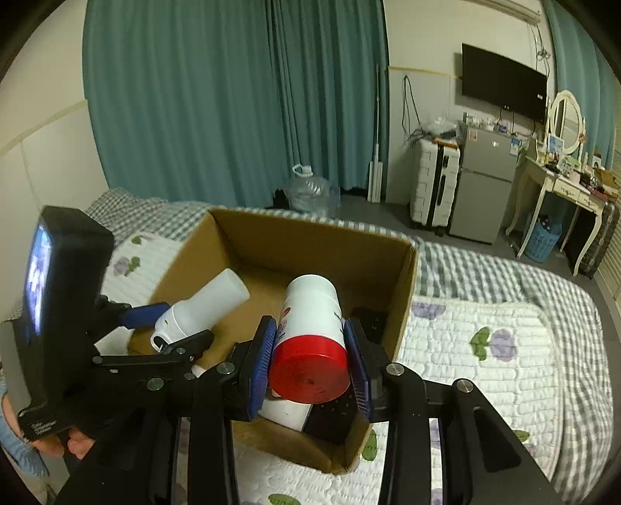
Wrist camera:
**What's the camera's distance to the spot at pixel (165, 175)?**
105.6 cm

**How far is the suitcase at (431, 187) from me, looking through this camera?**
136.9 cm

**Locate the red cap and estimate the distance from the camera (cm).**
(310, 369), 8.8 cm

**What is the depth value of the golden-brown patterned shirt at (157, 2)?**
not found

